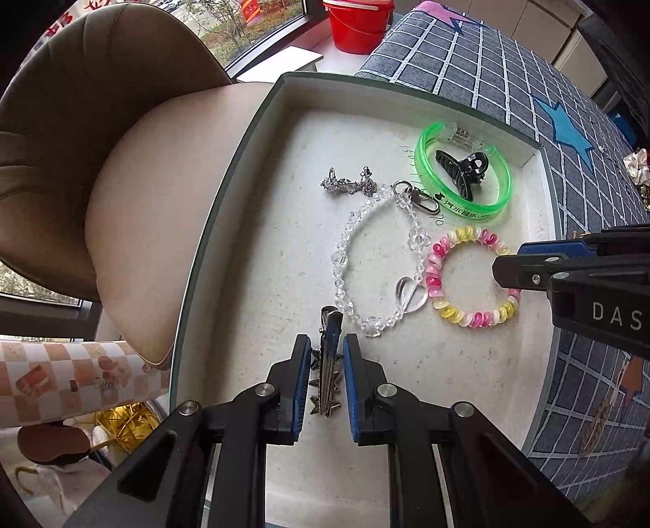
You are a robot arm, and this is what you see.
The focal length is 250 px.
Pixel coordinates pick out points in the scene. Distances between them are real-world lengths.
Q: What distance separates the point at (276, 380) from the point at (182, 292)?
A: About 9.4 in
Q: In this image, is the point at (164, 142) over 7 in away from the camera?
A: Yes
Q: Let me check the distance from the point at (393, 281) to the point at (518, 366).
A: About 4.4 in
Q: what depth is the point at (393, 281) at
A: About 5.4 in
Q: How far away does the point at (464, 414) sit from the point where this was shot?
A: About 2.5 in
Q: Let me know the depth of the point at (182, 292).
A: About 10.5 in
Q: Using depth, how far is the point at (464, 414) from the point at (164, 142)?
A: About 19.5 in
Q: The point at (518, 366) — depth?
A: About 5.0 in
